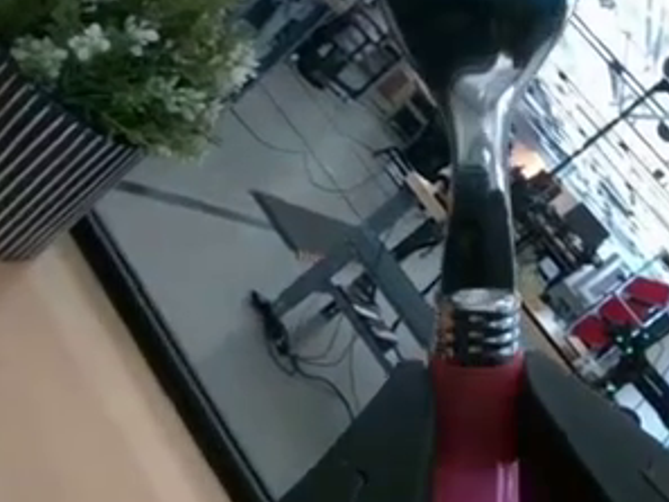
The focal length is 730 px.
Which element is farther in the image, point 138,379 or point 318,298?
point 318,298

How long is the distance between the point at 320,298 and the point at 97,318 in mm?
2703

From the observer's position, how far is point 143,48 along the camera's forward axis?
1.335ft

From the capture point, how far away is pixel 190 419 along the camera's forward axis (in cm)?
50.7

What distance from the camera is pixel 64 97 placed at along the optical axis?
0.406 m

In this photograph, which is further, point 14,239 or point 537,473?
point 14,239

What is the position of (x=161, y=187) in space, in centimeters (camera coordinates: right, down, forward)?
(-73.0, -26.8, 314.4)

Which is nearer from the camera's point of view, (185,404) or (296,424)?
(185,404)

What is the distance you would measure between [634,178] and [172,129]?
379.8cm

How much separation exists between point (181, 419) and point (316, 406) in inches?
95.41

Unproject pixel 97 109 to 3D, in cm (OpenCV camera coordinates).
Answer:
(-13.1, -7.9, 41.6)

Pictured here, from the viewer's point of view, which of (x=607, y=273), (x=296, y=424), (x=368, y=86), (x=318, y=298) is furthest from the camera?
(x=368, y=86)

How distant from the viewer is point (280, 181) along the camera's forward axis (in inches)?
170.06

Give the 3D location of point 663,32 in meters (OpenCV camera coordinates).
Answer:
(1.900, -1.263, 4.028)

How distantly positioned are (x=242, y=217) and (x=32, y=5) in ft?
10.722

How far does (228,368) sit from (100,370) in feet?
6.912

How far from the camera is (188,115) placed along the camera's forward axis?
431 millimetres

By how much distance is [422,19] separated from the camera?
9.4 centimetres

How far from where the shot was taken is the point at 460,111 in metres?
0.092

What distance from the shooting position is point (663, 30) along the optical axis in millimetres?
4029

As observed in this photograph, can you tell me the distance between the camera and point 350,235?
319.5 centimetres

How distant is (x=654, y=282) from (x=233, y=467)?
3546 millimetres

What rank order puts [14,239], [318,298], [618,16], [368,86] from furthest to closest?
[368,86] → [618,16] → [318,298] → [14,239]
